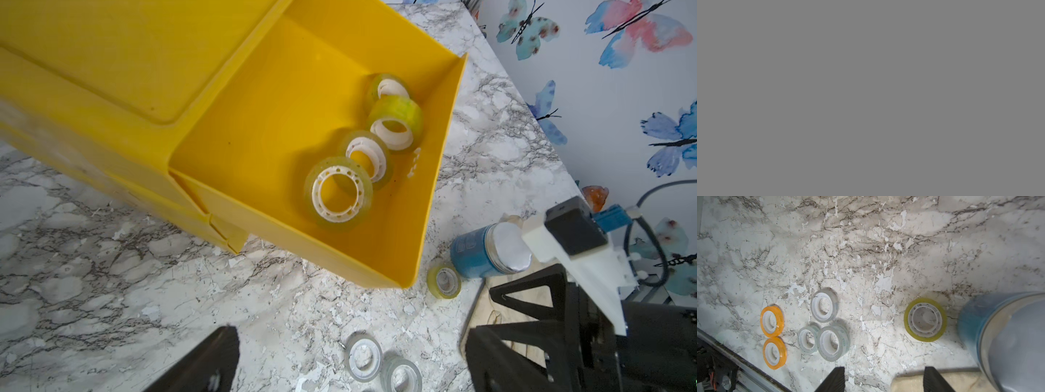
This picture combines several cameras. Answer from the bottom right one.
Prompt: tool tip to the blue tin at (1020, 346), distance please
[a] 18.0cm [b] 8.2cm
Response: b

